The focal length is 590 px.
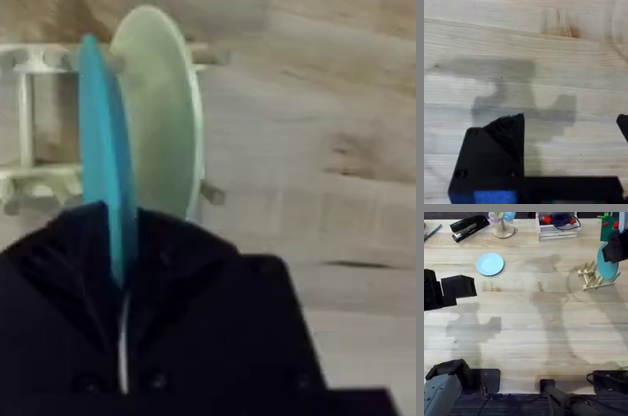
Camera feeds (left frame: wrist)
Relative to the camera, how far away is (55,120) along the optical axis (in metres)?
0.320

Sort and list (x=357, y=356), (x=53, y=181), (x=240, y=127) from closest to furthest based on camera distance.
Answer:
(x=53, y=181), (x=240, y=127), (x=357, y=356)

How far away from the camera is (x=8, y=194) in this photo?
1.004ft

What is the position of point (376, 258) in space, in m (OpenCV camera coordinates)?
(0.111, 0.033, 0.419)

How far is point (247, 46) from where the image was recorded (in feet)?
1.150

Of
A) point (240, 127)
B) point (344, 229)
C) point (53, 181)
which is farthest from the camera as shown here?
point (344, 229)

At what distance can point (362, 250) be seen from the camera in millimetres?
414

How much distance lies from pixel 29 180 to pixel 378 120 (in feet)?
0.737

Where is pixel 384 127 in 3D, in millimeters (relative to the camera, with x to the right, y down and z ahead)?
(111, -53, 396)

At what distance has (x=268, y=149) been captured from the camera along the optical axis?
0.372 meters

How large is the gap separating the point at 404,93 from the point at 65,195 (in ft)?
0.743

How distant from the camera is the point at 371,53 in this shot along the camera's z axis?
0.380 meters

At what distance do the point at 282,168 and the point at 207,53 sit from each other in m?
0.089

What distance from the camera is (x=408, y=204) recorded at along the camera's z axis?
0.417 m

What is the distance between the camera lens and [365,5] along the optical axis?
14.58 inches

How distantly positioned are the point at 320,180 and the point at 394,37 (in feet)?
0.325

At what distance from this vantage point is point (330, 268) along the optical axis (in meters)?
0.409

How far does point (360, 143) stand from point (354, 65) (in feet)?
0.165

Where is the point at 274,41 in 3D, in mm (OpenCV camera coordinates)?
(39, -100, 356)

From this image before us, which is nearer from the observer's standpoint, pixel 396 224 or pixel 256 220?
pixel 256 220

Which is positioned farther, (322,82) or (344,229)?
(344,229)

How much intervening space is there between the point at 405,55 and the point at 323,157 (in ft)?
0.269

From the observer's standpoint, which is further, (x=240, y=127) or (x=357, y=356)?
(x=357, y=356)
